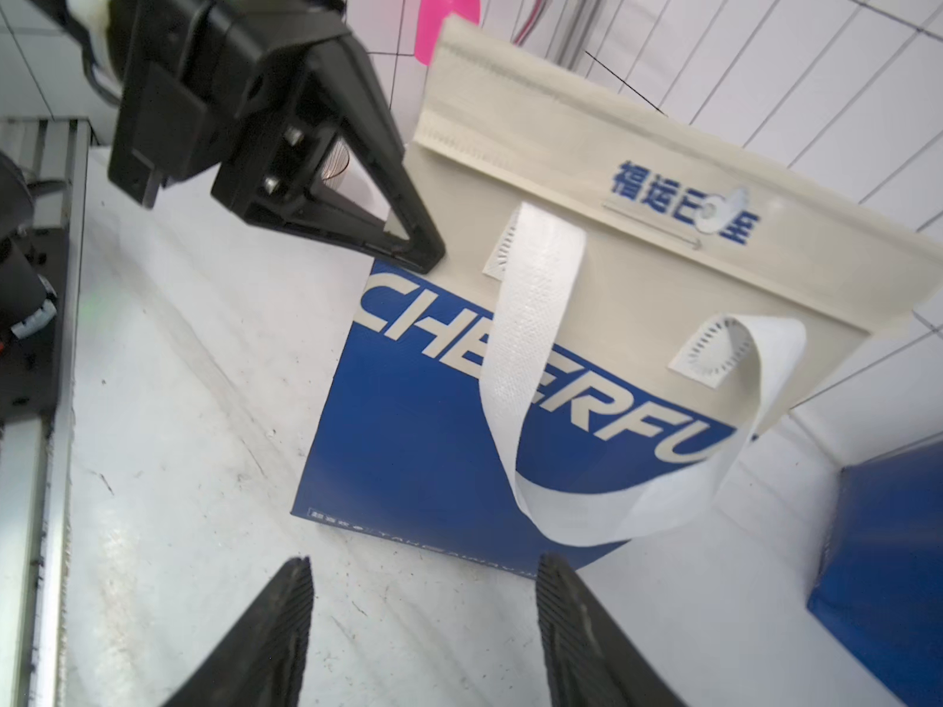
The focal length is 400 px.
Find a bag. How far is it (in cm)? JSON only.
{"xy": [682, 283], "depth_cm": 15.3}
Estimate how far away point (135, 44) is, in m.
0.10
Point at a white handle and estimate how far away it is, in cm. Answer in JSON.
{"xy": [510, 379], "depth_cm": 16.2}
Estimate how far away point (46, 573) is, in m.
0.25
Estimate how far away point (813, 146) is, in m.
0.44
